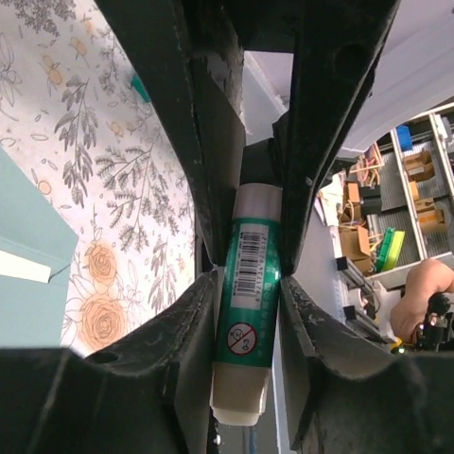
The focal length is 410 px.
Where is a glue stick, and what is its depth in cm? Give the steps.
Position in the image: (250, 290)
Endpoints: (236, 425), (261, 183)
Apparent size = √((261 − 236)² + (425 − 183)²) = 243 px
True size ≈ 7.8 cm
Distance from the camera = focal length × true size / apparent size = 410 × 7.8 / 243 = 13.2 cm
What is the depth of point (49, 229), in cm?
25.4
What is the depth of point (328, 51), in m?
0.086
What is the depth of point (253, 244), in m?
0.136
